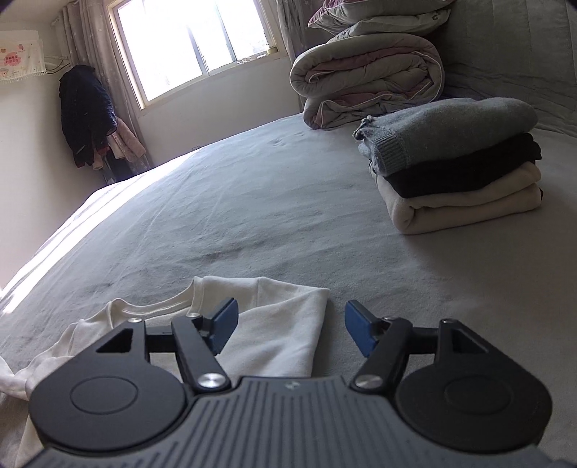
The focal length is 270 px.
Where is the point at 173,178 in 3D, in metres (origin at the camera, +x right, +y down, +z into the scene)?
(-0.422, -0.217, 0.885)

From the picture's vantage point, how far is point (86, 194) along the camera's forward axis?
76.57 inches

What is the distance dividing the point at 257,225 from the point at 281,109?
2.112 metres

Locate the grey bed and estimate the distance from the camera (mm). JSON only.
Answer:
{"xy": [252, 216], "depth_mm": 403}

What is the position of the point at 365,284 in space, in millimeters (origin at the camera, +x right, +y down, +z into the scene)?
(65, 40, 226)

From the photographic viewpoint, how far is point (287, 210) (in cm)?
38.7

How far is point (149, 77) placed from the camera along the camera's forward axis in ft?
6.558

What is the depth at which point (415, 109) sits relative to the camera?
0.261 meters

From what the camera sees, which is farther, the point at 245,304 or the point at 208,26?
the point at 208,26

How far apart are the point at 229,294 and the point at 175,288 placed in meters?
0.110

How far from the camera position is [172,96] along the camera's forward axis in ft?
6.664

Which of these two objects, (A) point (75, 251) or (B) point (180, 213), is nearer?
(B) point (180, 213)

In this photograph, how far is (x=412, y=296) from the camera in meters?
0.197

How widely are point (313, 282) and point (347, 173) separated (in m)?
0.248

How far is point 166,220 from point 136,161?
84.76 inches

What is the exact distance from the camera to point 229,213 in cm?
44.3

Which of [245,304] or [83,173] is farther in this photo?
[83,173]

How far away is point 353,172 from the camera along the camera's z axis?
427mm
